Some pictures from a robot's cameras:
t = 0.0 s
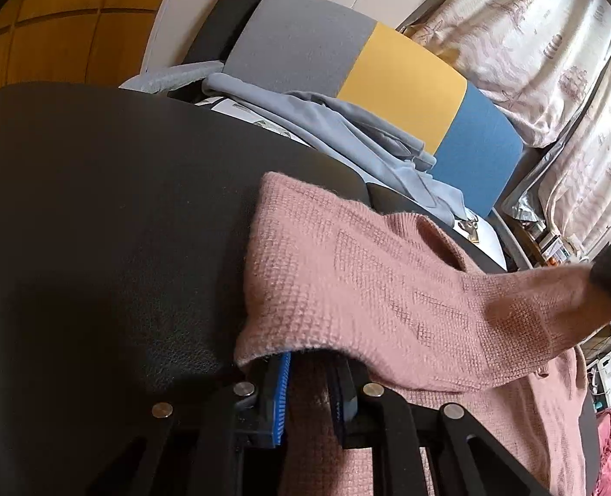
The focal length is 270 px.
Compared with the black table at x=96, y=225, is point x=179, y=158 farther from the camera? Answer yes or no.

Yes.

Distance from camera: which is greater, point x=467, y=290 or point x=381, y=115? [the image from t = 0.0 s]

Point x=381, y=115.

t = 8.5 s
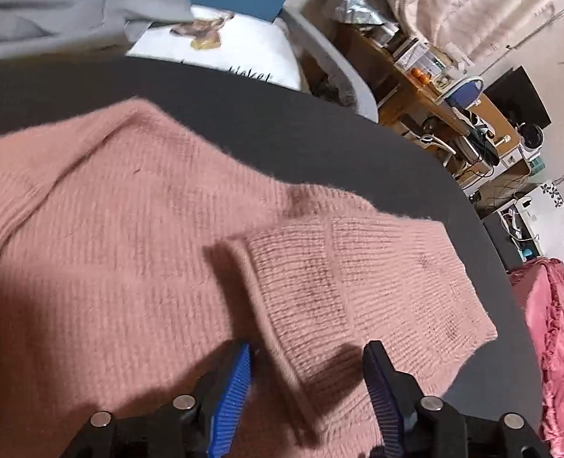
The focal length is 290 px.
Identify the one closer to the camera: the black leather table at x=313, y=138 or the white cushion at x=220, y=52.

The black leather table.

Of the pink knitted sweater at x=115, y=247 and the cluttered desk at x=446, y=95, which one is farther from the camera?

The cluttered desk.

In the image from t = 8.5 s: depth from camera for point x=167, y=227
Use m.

~0.128 m.

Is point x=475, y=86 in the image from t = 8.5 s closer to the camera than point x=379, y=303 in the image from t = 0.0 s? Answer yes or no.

No.

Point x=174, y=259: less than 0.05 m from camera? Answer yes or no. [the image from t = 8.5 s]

No.

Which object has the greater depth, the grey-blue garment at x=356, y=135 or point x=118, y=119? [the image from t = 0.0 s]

The grey-blue garment at x=356, y=135.

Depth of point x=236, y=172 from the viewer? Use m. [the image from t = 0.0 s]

~0.222 m.

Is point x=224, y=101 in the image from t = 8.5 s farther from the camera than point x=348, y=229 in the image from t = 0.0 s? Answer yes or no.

Yes.

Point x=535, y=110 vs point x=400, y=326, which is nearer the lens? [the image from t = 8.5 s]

Point x=400, y=326.

